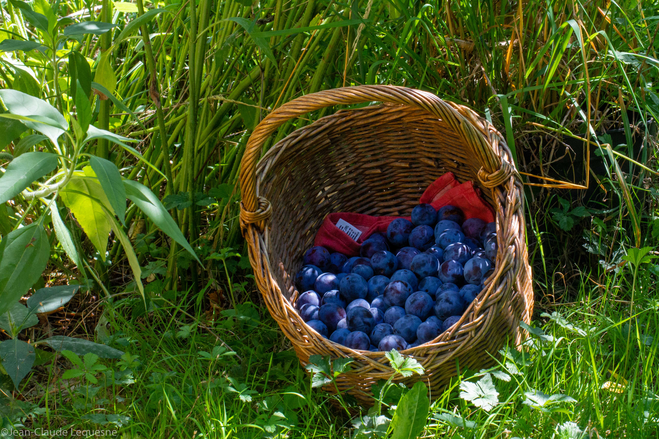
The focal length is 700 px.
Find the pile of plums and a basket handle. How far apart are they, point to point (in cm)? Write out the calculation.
Pile of plums: pixel (398, 281), depth ≈ 95.3 cm
Basket handle: pixel (356, 95), depth ≈ 86.0 cm
Gap in the image plane ≈ 24.3 cm
Depth gap = 95.3 − 86.0 = 9.3 cm
Straight-line distance = √(gap in the image plane² + depth gap²) = √(24.3² + 9.3²) = 26.0 cm
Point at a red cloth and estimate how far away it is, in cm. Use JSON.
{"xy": [379, 224], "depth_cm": 111.4}
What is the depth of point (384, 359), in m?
0.781
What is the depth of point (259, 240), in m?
0.881
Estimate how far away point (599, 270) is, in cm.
101.5
